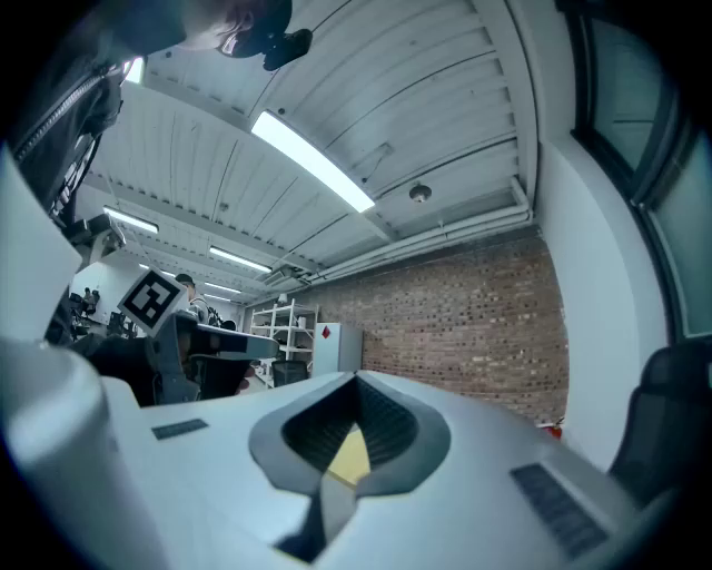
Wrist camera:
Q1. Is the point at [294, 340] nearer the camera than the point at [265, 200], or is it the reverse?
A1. point at [265, 200]

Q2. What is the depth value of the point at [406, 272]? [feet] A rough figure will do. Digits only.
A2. 8

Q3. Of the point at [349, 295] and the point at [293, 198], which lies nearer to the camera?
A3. point at [293, 198]

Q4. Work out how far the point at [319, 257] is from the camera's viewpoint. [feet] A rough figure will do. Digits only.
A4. 11

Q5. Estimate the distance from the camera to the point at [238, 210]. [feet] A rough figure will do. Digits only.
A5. 6

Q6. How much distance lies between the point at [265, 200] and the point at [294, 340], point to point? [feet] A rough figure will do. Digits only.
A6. 10

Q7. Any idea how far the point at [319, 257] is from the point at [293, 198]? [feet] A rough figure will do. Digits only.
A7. 5

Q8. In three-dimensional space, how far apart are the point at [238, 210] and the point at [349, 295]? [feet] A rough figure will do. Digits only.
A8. 7

